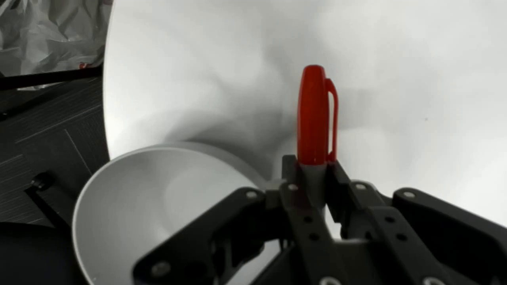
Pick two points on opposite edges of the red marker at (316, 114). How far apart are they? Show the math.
True size ≈ 5.3 cm
Opposite edges: (315, 164), (319, 65)
Apparent size = √((319 − 315)² + (164 − 65)²) = 99 px
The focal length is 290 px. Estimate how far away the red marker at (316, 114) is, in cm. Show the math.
Distance = focal length × true size / apparent size = 290 × 5.3 / 99 = 15.5 cm
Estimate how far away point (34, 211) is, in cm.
131.6
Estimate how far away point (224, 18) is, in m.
0.218
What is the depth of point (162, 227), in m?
0.281
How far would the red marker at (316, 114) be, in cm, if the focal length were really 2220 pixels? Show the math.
Distance = focal length × true size / apparent size = 2220 × 5.3 / 99 = 118.8 cm
